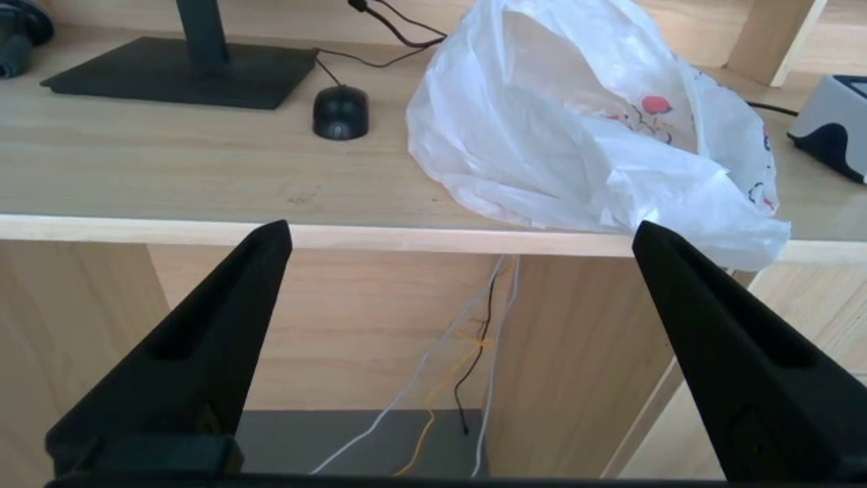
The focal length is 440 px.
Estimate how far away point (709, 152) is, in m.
0.35
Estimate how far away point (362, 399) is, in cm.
122.6
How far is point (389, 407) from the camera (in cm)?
121.3
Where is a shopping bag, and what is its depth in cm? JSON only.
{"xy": [583, 122], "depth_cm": 23.7}
